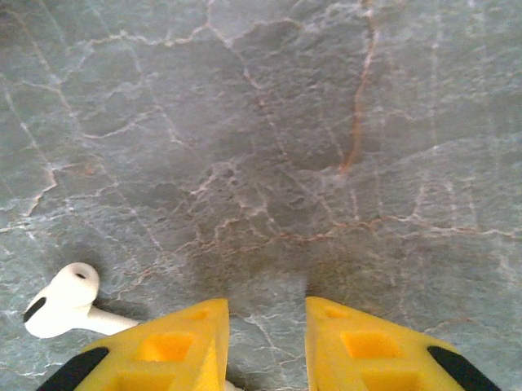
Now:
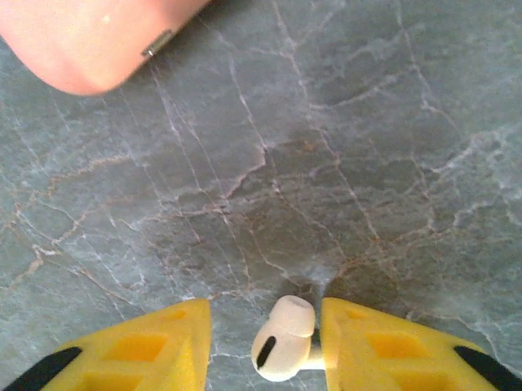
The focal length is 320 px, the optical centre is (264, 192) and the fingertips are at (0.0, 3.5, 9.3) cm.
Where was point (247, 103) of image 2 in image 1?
[29, 130]
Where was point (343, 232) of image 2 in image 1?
[134, 245]
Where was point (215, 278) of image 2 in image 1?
[33, 291]
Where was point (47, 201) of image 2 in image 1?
out of view
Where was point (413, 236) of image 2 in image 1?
[188, 247]
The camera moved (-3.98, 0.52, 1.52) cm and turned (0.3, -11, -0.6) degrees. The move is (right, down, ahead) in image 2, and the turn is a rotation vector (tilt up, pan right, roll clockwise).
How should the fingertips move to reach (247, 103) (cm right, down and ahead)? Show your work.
Match in image 1: (29, 130)
Lens distortion: small
With the camera's turn undone = (29, 130) rotated by (-0.3, 11, 0.6) degrees = (114, 136)
Parallax in x = 114 − 247 = -133 px
Pixels from centre = 114 − 264 = -150 px
Depth = (focal length × move right − pixels from centre × move ahead) / parallax = (320 × (-3.98) − (-150) × 1.52) / (-133) = (-1273.6 − (-228)) / (-133) = -1045.6 / (-133) = 7.9 cm
Right of the camera = (x − centre x) × depth / focal length = (247 − 264) × 7.9 / 320 = -0.4 cm
Down from the camera = (y − centre y) × depth / focal length = (103 − 192) × 7.9 / 320 = -2.2 cm
From the fingertips = (right, down, depth) − fingertips = (-0.4, -2.2, 7.9) − (0.0, 3.5, 9.3) = (-0.4, -5.7, -1.4) cm
If I closed now, would that point be between the fingertips? no
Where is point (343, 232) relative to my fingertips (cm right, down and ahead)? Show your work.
Match in image 1: (134, 245)
Lens distortion: small
With the camera's turn undone = (134, 245) rotated by (-0.3, 11, 0.6) degrees = (201, 243)
Parallax in x = 201 − 343 = -142 px
Pixels from centre = 201 − 264 = -63 px
Depth = (focal length × move right − pixels from centre × move ahead) / parallax = (320 × (-3.98) − (-63) × 1.52) / (-142) = (-1273.6 − (-95.76)) / (-142) = -1177.84 / (-142) = 8.3 cm
Right of the camera = (x − centre x) × depth / focal length = (343 − 264) × 8.3 / 320 = 2.0 cm
Down from the camera = (y − centre y) × depth / focal length = (232 − 192) × 8.3 / 320 = 1.0 cm
From the fingertips = (right, down, depth) − fingertips = (2.0, 1.0, 8.3) − (0.0, 3.5, 9.3) = (2.0, -2.5, -1.0) cm
If I closed now, would that point be between the fingertips? no
